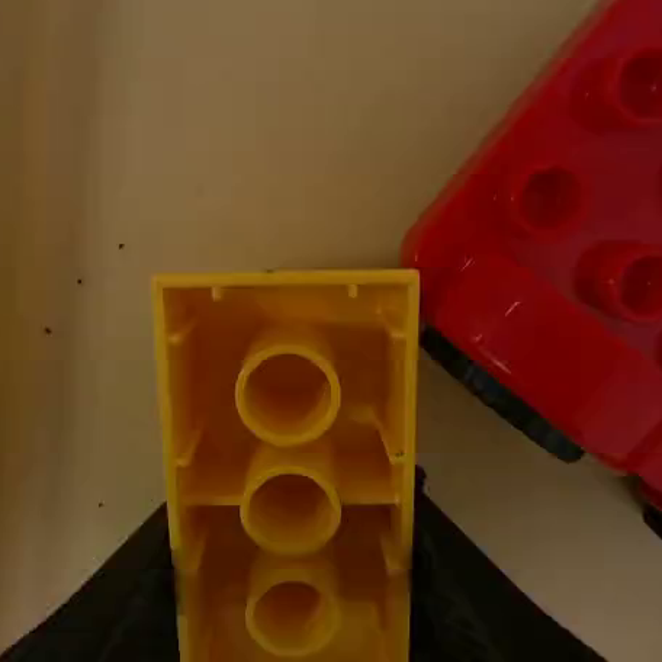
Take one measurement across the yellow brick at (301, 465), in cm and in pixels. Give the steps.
Actual span ~ 3.3 cm
Edge pixels: (166, 465), (414, 465)
Apparent span = 414 - 166 = 248 px
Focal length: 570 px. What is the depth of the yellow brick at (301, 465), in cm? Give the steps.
Distance = focal length * actual span / apparent span = 570 * 3.3 / 248 = 7.6 cm
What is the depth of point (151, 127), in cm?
8.7
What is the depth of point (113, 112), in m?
0.086
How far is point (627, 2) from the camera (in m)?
0.066
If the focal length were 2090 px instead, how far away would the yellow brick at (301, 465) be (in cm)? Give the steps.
Distance = focal length * actual span / apparent span = 2090 * 3.3 / 248 = 27.8 cm
